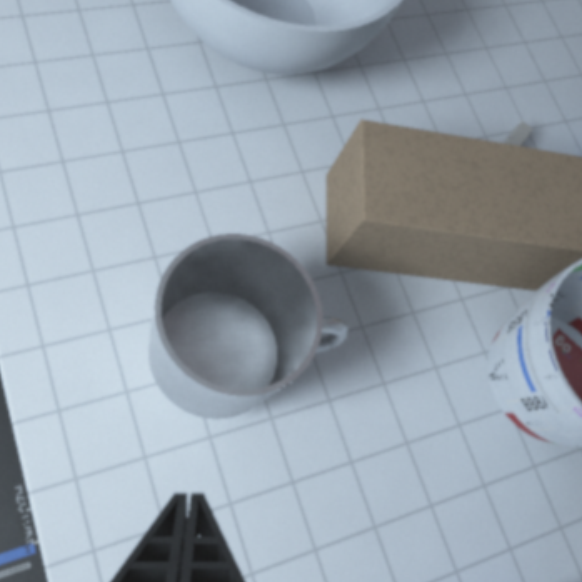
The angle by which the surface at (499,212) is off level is 0°.
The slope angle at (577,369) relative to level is 0°.
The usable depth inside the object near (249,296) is 8.4 centimetres.
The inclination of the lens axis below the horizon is 64°.
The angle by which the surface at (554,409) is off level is 85°.
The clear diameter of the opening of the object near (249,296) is 9.1 centimetres.
